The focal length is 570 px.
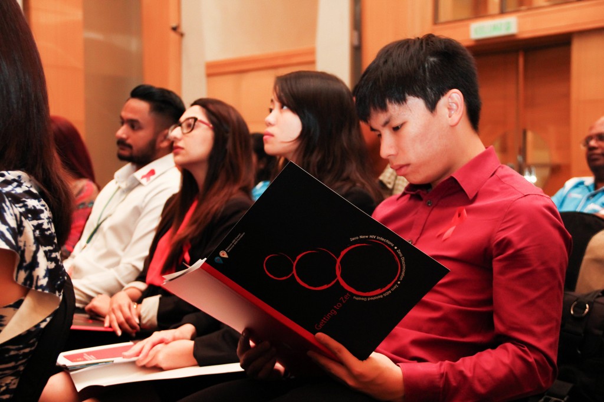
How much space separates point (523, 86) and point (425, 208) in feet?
12.1

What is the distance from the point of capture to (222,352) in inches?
67.8

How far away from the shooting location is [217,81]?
18.9ft

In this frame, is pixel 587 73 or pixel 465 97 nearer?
pixel 465 97

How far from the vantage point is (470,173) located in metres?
1.25

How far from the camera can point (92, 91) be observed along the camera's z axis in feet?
18.3

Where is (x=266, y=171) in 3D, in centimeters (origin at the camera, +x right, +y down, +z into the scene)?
(-26, -22, 418)

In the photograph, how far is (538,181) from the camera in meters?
4.53

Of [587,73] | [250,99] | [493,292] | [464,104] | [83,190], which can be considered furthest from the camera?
[250,99]

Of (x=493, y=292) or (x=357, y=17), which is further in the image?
(x=357, y=17)

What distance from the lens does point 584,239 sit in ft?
5.48

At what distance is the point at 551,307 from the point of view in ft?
3.53

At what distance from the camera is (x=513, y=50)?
14.9ft

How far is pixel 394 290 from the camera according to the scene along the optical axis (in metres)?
0.99

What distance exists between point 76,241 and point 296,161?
5.80 ft

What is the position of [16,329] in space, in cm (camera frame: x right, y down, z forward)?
(-52, 23, 102)

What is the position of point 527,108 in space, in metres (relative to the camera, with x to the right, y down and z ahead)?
(1.83, -0.75, 4.59)

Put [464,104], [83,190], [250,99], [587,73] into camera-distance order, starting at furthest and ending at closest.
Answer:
[250,99], [587,73], [83,190], [464,104]

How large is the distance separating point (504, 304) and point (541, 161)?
3819 mm

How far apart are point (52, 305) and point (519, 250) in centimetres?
90

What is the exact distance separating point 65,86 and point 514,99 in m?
3.90

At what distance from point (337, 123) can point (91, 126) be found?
4.12 metres

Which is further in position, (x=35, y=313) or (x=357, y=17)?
(x=357, y=17)
